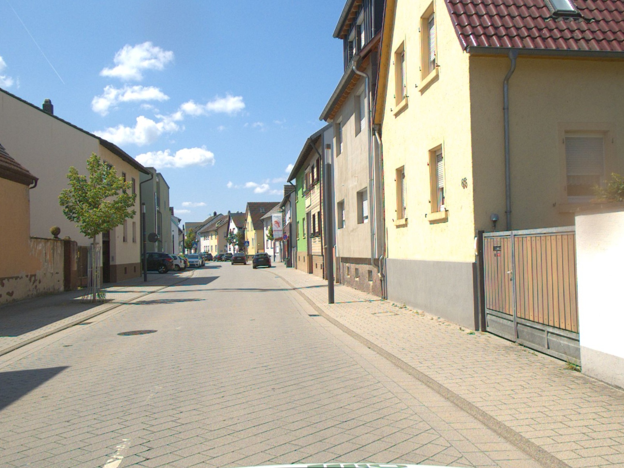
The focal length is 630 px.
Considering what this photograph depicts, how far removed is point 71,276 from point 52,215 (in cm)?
606

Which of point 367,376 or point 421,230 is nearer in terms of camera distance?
point 367,376

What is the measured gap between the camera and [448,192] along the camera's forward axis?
42.0 ft

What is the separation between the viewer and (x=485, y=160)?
11.3 m

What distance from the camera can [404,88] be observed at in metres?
16.8

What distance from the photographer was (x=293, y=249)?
192 feet

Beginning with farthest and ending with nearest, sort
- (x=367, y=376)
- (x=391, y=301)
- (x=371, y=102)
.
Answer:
(x=371, y=102)
(x=391, y=301)
(x=367, y=376)

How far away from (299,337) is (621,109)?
7.34 m

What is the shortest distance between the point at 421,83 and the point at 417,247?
3.71 metres

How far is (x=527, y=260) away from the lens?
9279mm

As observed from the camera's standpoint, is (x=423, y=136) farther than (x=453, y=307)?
Yes

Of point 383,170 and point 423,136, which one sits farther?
point 383,170

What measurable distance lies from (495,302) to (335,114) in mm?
16660

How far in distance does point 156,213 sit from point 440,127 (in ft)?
191

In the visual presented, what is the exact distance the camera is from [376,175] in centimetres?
1890

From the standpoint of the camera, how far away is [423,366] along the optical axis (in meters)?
8.14

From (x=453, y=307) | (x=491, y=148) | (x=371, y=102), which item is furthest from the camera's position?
(x=371, y=102)

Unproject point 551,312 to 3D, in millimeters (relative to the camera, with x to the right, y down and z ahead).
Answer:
(3254, 1024, 8495)

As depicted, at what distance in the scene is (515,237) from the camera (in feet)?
31.6

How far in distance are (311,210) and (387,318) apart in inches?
1004

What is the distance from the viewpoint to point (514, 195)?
11.4m

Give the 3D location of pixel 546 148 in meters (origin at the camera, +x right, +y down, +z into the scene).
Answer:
(4.35, -1.50, 11.58)

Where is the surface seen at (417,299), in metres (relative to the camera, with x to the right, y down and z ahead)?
(2.53, 1.50, 15.15)
